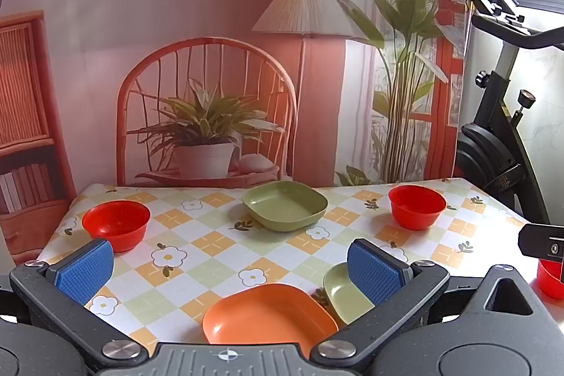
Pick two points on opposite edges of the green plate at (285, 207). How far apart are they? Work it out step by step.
Physical size ≈ 15.6 cm
Edges: (246, 206), (327, 206)
Size in pixels = 327 - 246 = 81 px
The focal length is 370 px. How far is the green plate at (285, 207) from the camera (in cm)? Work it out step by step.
Distance from the camera = focal length × physical size / size in pixels = 370 × 15.6 / 81 = 71.3 cm
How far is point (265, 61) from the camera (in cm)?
77.9
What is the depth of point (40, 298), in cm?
7.5
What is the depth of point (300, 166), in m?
0.913
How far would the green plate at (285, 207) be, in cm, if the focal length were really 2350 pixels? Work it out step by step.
Distance from the camera = focal length × physical size / size in pixels = 2350 × 15.6 / 81 = 452.6 cm
